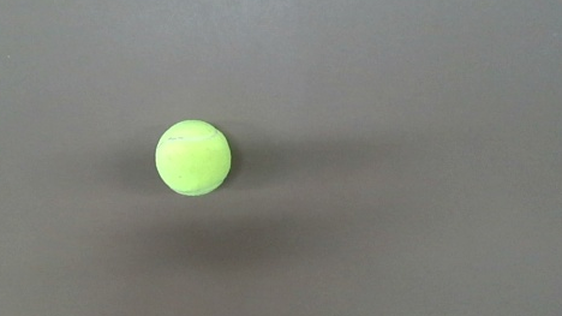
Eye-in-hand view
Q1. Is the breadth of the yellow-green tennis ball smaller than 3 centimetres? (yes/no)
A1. No.

